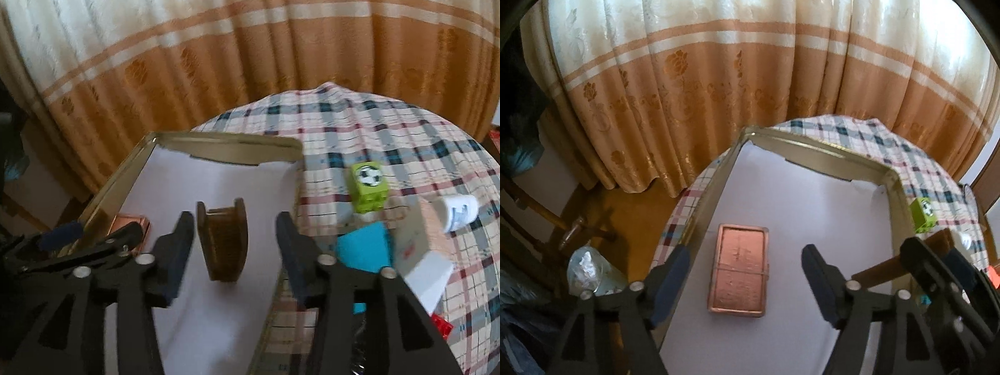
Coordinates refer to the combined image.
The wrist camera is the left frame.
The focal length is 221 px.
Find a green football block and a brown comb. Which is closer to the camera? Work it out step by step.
Green football block: at (368, 187), depth ≈ 17.1 cm
Brown comb: at (222, 237), depth ≈ 12.4 cm
Compare the depths: 12.4 < 17.1
Answer: brown comb
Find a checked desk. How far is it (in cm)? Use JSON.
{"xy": [410, 142], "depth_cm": 22.2}
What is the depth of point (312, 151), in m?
0.26
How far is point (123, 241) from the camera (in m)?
0.12
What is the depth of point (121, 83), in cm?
56.3
